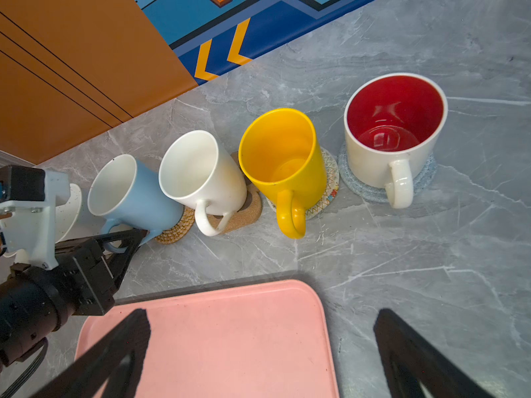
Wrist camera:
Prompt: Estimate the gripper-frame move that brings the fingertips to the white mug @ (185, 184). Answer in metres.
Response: Measured from the fingertips in the gripper's frame, the white mug @ (185, 184) lies 0.099 metres left, 0.034 metres down and 0.201 metres forward.

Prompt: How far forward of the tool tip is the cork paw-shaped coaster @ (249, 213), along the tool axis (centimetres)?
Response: 21.2 centimetres from the fingertips.

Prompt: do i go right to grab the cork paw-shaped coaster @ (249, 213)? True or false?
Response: False.

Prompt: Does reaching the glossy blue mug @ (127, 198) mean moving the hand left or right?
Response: left

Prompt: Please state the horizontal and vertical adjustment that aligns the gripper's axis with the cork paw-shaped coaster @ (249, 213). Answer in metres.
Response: It's 0.019 metres left and 0.082 metres down in the gripper's frame.

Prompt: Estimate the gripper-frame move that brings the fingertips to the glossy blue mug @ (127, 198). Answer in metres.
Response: The hand-frame displacement from the fingertips to the glossy blue mug @ (127, 198) is 0.162 metres left, 0.040 metres down and 0.178 metres forward.

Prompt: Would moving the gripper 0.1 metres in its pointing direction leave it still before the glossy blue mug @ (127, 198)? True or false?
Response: True.

